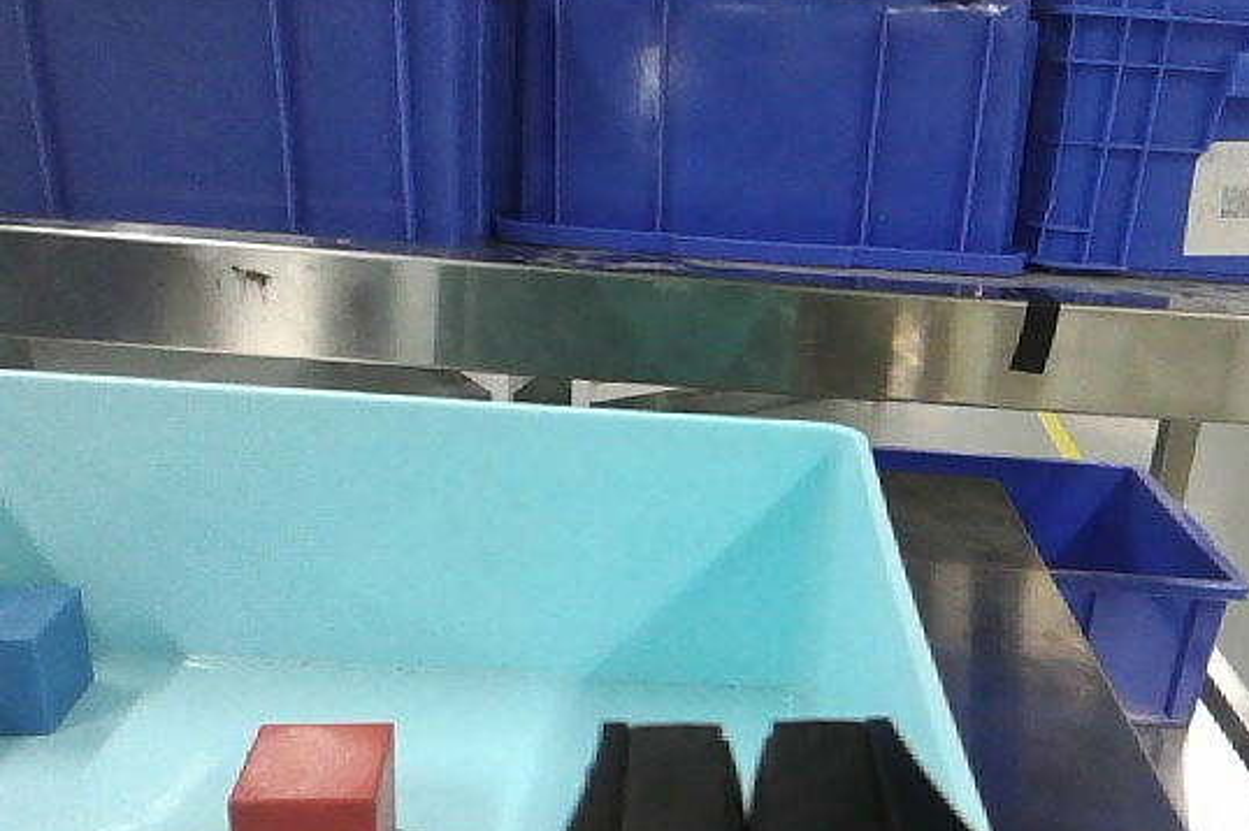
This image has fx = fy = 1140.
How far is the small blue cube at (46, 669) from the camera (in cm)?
37.0
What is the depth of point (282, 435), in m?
0.379
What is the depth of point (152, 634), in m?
0.401
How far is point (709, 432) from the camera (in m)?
0.379
